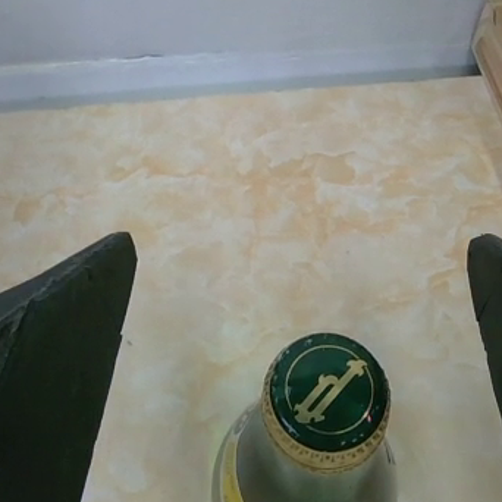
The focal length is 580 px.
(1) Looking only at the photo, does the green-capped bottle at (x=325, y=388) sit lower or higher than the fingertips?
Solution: lower
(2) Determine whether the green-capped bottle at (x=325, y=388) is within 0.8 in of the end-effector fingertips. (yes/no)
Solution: no
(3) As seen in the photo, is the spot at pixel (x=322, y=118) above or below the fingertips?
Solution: above
